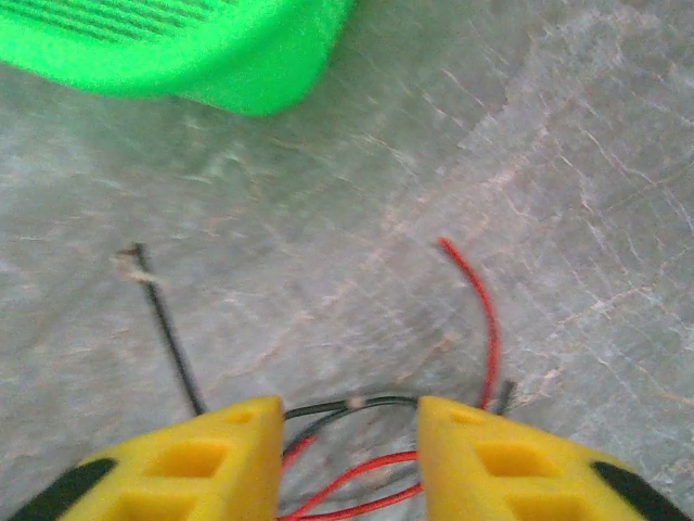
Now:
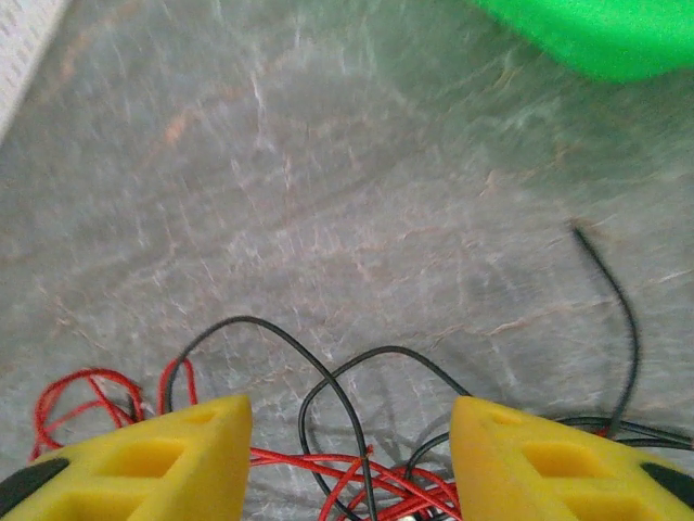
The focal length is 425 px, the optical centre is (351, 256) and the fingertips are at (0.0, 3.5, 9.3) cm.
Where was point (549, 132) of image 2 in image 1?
[242, 173]
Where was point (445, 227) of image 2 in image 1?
[184, 286]
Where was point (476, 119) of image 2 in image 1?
[182, 180]
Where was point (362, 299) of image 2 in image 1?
[131, 383]
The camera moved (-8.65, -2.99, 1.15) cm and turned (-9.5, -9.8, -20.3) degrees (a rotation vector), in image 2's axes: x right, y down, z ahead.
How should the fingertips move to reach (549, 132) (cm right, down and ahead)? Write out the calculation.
In image 1: (242, 173)
Lens distortion: small
Corrected for the turn = (242, 173) rotated by (9.5, 9.8, 20.3) degrees = (361, 79)
Disparity in x = 361 - 549 = -188 px
Pixels from centre = 361 - 351 = 10 px
Depth = (focal length · move right - pixels from centre · move ahead) / disparity = (425 · (-8.65) - 10 · 1.15) / (-188) = (-3676.25 - 11.5) / (-188) = -3687.75 / (-188) = 19.6 cm
Right of the camera = (x - centre x) · depth / focal length = (549 - 351) · 19.6 / 425 = 9.1 cm
Down from the camera = (y - centre y) · depth / focal length = (132 - 256) · 19.6 / 425 = -5.7 cm
From the fingertips = (right, down, depth) - fingertips = (9.1, -5.7, 19.6) - (0.0, 3.5, 9.3) = (9.1, -9.2, 10.3) cm
Would closing now pinch that exact spot? no
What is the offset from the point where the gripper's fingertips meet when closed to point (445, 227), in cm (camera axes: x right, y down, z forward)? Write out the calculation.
In image 1: (184, 286)
Lens distortion: small
Corrected for the turn = (184, 286) rotated by (9.5, 9.8, 20.3) degrees = (273, 172)
Disparity in x = 273 - 445 = -172 px
Pixels from centre = 273 - 351 = -78 px
Depth = (focal length · move right - pixels from centre · move ahead) / disparity = (425 · (-8.65) - (-78) · 1.15) / (-172) = (-3676.25 - (-89.7)) / (-172) = -3586.55 / (-172) = 20.9 cm
Right of the camera = (x - centre x) · depth / focal length = (445 - 351) · 20.9 / 425 = 4.6 cm
Down from the camera = (y - centre y) · depth / focal length = (227 - 256) · 20.9 / 425 = -1.4 cm
From the fingertips = (right, down, depth) - fingertips = (4.6, -1.4, 20.9) - (0.0, 3.5, 9.3) = (4.6, -4.9, 11.6) cm
Would closing now pinch that exact spot? no
